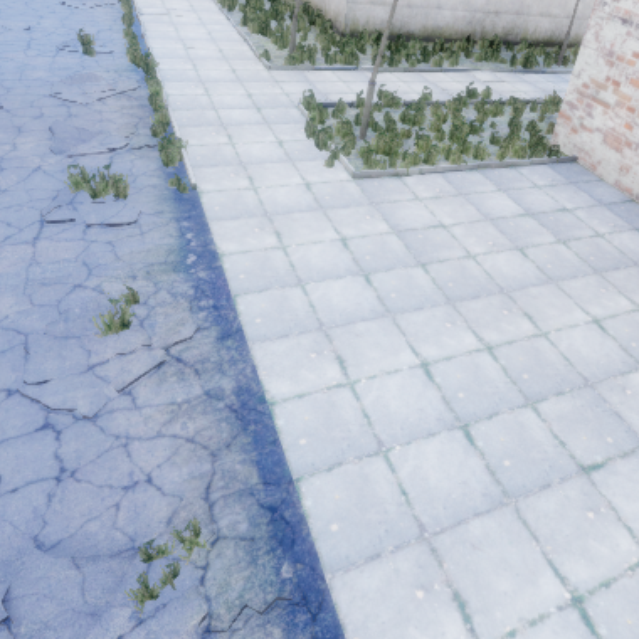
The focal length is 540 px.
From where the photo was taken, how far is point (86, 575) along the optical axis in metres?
4.98

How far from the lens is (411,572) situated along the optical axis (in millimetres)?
5056

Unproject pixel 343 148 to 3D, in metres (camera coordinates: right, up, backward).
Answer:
(0.56, 3.73, -11.37)

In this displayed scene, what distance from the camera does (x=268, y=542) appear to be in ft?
17.1

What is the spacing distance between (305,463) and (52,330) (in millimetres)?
3553

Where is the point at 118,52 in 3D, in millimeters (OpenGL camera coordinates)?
(-5590, 7615, -15495)

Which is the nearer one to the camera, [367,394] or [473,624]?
[473,624]

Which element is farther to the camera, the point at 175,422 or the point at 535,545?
the point at 175,422

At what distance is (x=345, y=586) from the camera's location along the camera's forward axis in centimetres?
498

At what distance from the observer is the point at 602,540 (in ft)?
17.2

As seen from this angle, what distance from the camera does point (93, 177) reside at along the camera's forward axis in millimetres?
9160

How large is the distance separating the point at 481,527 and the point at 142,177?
323 inches

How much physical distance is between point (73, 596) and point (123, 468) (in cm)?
118

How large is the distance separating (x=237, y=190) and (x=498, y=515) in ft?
23.3

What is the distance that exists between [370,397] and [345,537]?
5.51ft

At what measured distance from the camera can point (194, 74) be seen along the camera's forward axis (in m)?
14.7

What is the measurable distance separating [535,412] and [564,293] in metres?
2.71

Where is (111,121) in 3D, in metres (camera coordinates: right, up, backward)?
(-4.35, 4.29, -11.91)

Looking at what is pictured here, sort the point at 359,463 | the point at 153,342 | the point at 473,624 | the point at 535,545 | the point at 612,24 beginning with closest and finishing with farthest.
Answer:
the point at 473,624 → the point at 535,545 → the point at 359,463 → the point at 153,342 → the point at 612,24

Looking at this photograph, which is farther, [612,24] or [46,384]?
[612,24]

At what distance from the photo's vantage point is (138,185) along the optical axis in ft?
32.6

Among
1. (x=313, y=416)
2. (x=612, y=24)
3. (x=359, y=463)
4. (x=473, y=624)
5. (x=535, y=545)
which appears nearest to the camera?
(x=473, y=624)

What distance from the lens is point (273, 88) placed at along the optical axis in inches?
567
